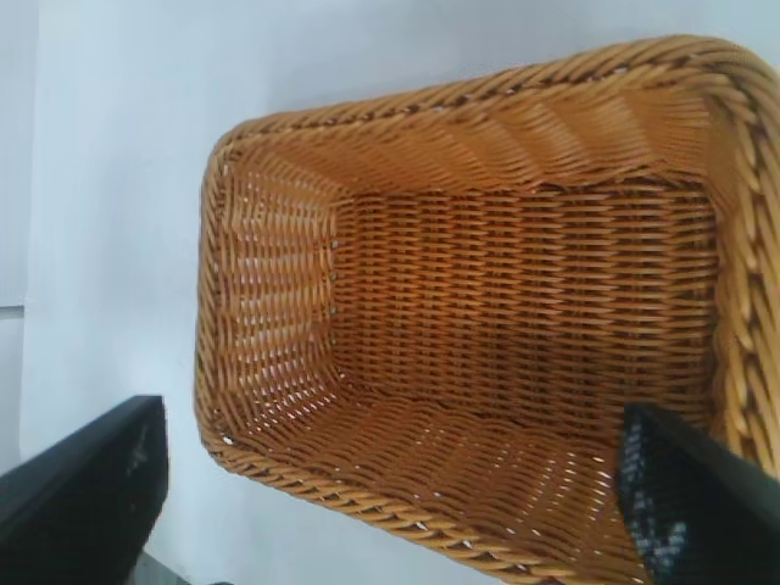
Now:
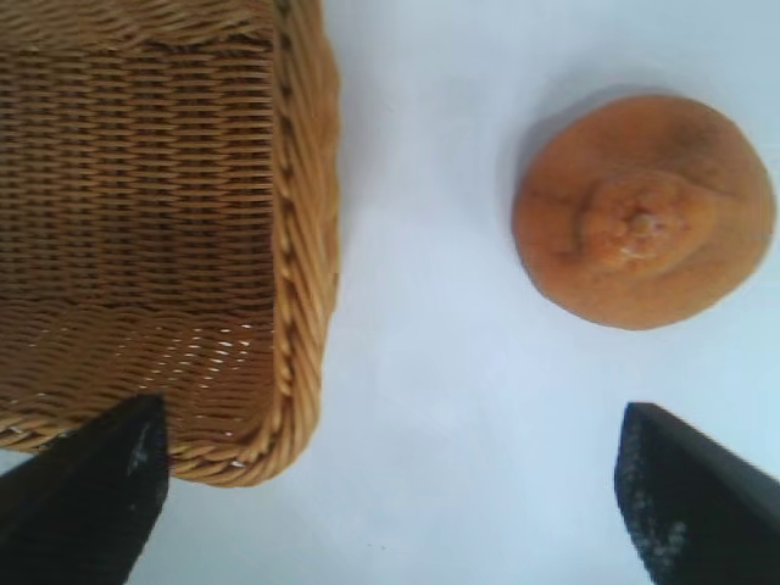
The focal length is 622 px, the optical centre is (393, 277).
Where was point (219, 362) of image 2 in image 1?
[602, 494]
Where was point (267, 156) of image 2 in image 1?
[661, 289]
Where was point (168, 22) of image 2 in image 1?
[570, 168]
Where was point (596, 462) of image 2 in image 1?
out of view
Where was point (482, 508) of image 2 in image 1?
out of view
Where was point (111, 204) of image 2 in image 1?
[491, 322]
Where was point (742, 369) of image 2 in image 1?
out of view
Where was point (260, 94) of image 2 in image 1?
[655, 230]
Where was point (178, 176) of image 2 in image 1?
[561, 302]
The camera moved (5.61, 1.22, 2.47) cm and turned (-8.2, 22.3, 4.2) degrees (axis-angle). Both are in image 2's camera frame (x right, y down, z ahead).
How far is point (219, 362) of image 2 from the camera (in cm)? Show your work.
In image 1: (602, 494)
Lens distortion: small
Without the rotation = (602, 494) rotated by (8.2, -22.3, -4.2) degrees = (360, 383)
Shift in x = 360 - 219 = 141 px
Pixels from centre = 360 - 393 = -33 px
Depth = (focal length * move right - pixels from centre * move ahead) / shift = (622 * 5.61 - (-33) * 2.47) / 141 = (3489.42 - (-81.51)) / 141 = 3570.93 / 141 = 25.3 cm
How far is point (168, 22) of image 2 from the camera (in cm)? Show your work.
In image 1: (570, 168)
Lens distortion: small
Without the rotation = (570, 168) rotated by (8.2, -22.3, -4.2) degrees = (313, 73)
Shift in x = 313 - 168 = 145 px
Pixels from centre = 313 - 393 = -80 px
Depth = (focal length * move right - pixels from centre * move ahead) / shift = (622 * 5.61 - (-80) * 2.47) / 145 = (3489.42 - (-197.6)) / 145 = 3687.02 / 145 = 25.4 cm
